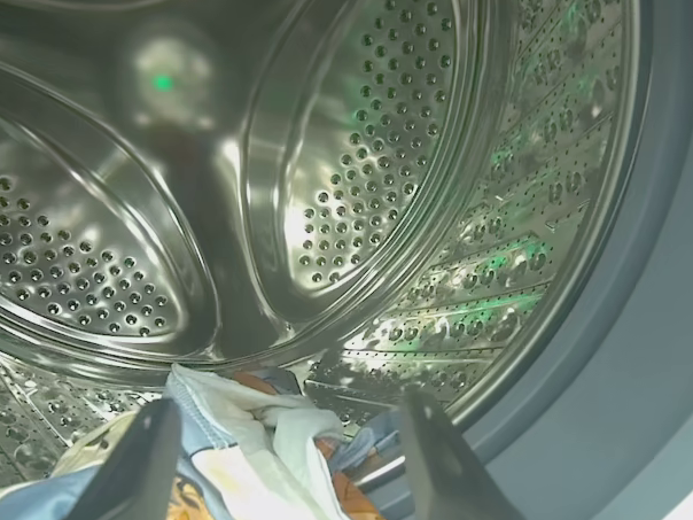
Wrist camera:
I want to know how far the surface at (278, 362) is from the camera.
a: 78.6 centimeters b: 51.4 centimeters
b
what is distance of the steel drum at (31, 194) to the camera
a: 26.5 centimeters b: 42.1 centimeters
b
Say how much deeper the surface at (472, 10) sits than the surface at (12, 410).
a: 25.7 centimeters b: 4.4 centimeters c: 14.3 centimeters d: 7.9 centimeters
d
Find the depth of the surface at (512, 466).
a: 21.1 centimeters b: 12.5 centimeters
a
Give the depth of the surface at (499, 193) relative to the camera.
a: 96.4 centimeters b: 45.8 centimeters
b
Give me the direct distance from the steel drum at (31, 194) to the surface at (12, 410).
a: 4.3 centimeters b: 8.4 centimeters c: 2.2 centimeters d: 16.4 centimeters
d
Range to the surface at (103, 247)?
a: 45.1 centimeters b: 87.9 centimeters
a
